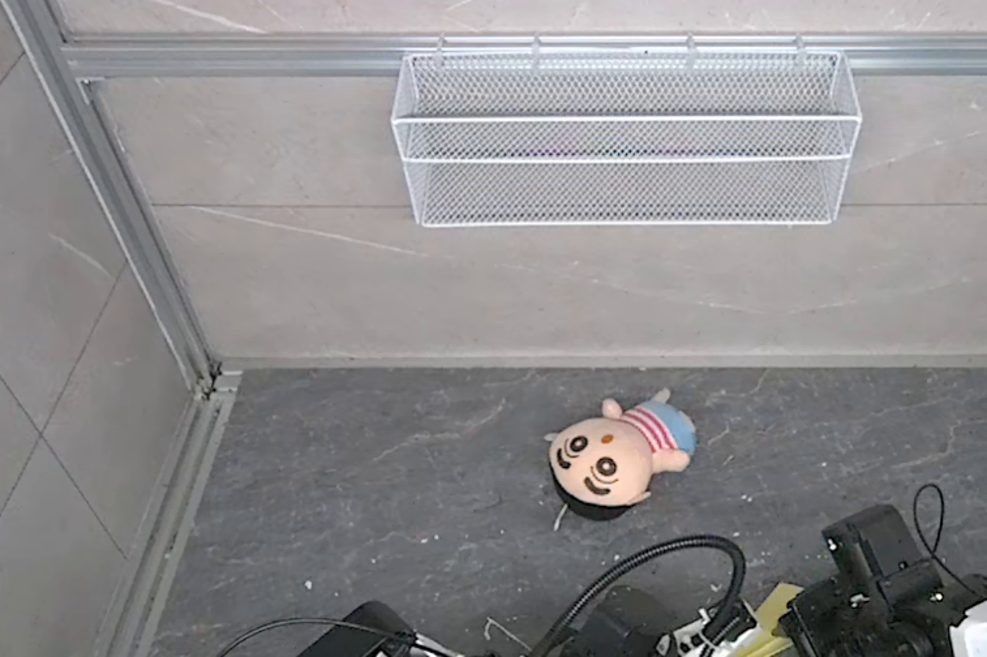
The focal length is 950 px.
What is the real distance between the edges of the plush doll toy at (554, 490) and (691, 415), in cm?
18.3
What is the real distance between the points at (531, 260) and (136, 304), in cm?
47.5
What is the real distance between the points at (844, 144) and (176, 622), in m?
0.833
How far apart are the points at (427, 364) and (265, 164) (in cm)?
31.4
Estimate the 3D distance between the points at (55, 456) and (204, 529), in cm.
17.4
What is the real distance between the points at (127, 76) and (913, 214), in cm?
86.4
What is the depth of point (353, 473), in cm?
111.7
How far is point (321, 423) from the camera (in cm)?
116.9
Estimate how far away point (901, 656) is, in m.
0.695
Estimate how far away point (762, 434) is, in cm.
116.4
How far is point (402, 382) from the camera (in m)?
1.220
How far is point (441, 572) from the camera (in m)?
1.031
